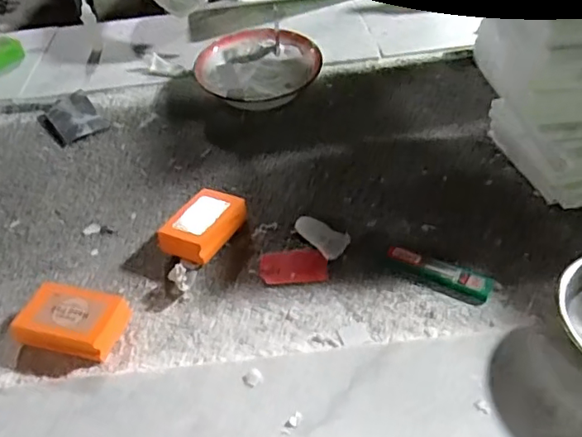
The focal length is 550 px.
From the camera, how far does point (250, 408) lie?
1.492 feet

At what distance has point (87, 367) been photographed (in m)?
0.498

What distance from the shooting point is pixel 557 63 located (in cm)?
54.1

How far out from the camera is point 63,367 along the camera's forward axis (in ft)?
1.643

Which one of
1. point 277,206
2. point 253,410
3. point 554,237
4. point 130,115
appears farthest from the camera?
point 130,115

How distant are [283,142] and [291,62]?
150mm

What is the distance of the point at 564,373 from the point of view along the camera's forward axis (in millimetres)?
465

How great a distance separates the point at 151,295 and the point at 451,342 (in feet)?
0.980

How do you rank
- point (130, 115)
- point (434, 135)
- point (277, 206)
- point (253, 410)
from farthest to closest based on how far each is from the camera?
point (130, 115), point (434, 135), point (277, 206), point (253, 410)

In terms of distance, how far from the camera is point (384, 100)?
0.828 meters

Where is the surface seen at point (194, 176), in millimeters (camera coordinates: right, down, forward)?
(-127, -55, 715)

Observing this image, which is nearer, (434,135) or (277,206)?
(277,206)

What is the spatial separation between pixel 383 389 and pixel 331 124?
16.85 inches

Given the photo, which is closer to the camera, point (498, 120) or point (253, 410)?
point (253, 410)

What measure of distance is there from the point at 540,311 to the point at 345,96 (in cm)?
44.7

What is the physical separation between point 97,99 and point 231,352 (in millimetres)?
531

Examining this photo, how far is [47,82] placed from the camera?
0.909m

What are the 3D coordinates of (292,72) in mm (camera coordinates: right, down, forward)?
(2, -219, 824)

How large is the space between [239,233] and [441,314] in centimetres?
23.8

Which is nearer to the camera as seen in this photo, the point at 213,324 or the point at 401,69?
the point at 213,324

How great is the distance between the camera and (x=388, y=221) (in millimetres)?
630

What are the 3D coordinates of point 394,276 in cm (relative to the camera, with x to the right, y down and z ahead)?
(10.6, 5.9, 56.5)

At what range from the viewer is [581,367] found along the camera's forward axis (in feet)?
1.541
